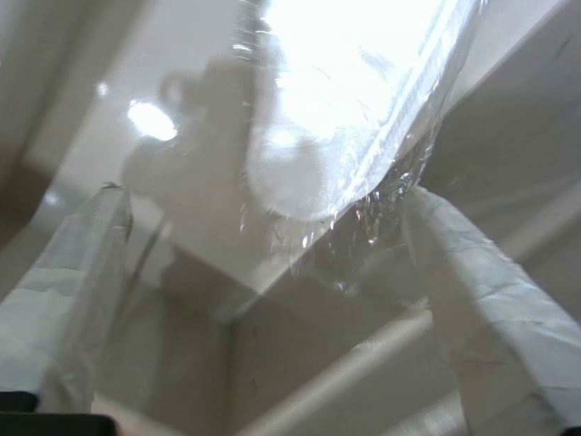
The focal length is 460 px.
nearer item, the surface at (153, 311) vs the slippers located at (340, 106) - The slippers located at (340, 106).
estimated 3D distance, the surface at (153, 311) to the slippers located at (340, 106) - 11.4 inches.
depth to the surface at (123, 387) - 14.8 inches.
